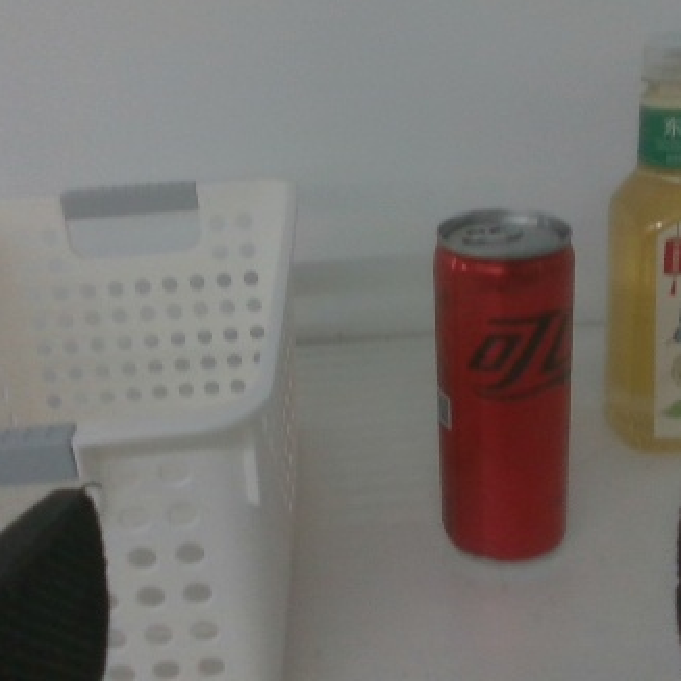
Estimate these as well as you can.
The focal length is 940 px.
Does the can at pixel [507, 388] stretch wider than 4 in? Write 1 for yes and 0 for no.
0
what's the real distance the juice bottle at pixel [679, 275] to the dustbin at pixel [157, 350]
I'd say 11.1 in.
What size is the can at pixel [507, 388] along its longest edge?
About 6.1 in, I think.
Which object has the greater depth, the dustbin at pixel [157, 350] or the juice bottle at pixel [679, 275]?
The dustbin is more distant.
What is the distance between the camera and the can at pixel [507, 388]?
That's 15.0 in.
